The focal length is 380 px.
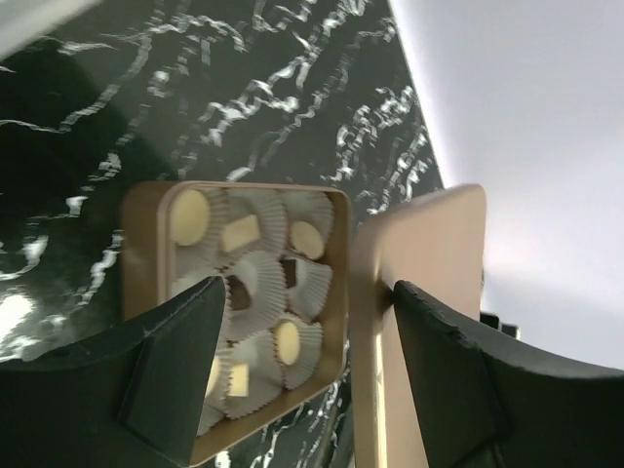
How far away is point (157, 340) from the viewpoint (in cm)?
8.6

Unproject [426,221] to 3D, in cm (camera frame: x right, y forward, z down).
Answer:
(5.6, 18.7, -0.8)

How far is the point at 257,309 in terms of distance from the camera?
0.32m

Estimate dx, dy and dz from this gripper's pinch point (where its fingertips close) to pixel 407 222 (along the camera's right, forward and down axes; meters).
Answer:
(0.043, 0.017, -0.026)

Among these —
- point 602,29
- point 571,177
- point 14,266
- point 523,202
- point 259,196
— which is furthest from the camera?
point 523,202

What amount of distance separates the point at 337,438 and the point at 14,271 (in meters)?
0.41

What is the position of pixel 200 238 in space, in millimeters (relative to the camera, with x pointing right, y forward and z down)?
(-79, 267, 1)

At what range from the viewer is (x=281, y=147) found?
0.36 m

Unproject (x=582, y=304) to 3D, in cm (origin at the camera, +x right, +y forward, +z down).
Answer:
(56.4, 78.7, 14.0)

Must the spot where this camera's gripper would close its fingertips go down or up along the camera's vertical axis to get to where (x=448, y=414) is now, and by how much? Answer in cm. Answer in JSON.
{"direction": "down", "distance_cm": 2.4}

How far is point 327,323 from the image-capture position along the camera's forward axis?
14.80 inches

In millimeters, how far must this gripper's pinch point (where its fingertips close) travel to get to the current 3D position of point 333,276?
220

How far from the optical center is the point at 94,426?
62mm

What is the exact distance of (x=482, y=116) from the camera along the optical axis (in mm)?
576

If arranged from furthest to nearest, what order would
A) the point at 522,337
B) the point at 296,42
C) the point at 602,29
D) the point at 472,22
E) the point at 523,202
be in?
the point at 522,337 → the point at 523,202 → the point at 472,22 → the point at 602,29 → the point at 296,42

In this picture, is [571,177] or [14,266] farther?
[571,177]

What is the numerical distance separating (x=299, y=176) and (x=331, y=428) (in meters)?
0.31

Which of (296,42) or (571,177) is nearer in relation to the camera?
(296,42)

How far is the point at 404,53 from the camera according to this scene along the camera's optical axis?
525 millimetres

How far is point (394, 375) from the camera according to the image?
0.515 ft

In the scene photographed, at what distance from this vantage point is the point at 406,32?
520 millimetres

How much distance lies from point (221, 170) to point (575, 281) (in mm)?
753

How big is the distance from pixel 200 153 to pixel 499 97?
454 millimetres

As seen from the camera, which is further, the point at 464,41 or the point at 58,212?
the point at 464,41

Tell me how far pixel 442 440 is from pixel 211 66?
29.1 cm

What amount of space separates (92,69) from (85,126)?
0.114ft

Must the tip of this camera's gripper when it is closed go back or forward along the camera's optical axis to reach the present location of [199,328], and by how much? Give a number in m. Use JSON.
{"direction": "back", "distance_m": 0.033}
